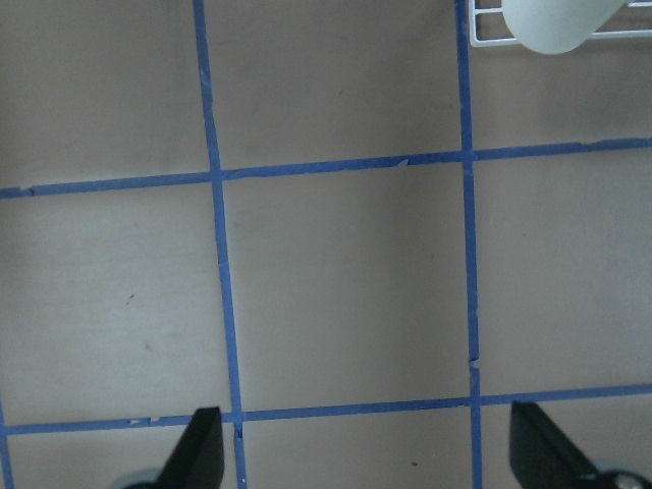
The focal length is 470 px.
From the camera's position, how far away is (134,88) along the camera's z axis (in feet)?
1.438

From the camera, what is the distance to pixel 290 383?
18.52 inches

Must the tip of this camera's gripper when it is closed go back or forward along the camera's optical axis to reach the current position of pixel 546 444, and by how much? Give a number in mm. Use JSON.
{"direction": "back", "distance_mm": 38}

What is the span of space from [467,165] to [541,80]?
0.332 ft

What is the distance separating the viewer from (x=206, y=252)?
456 mm

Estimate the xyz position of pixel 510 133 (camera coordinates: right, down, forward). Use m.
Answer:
(0.167, -0.100, 0.439)

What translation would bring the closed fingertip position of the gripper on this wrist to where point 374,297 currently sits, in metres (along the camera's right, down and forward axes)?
(0.030, -0.005, 0.299)

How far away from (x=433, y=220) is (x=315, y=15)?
21.8cm

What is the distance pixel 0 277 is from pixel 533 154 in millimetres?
528

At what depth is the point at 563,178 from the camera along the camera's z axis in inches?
17.43

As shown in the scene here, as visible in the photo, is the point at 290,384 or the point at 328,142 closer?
the point at 328,142

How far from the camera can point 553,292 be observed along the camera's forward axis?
45.6cm

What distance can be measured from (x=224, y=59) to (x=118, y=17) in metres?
0.104

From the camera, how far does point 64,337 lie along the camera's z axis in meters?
0.468

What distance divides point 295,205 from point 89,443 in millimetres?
325

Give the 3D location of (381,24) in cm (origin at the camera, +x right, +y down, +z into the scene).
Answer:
(4.5, -19.7, 42.9)

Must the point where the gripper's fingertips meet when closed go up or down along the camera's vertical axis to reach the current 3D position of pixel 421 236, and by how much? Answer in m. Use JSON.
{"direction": "up", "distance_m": 0.065}

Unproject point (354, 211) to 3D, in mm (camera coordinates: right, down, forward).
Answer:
(21, -29, 449)

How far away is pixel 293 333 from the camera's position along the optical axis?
464 mm

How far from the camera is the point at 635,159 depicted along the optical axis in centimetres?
44.0

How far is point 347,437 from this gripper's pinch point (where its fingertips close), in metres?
0.345

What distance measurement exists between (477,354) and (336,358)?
5.46 inches

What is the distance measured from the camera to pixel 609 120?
0.436 m
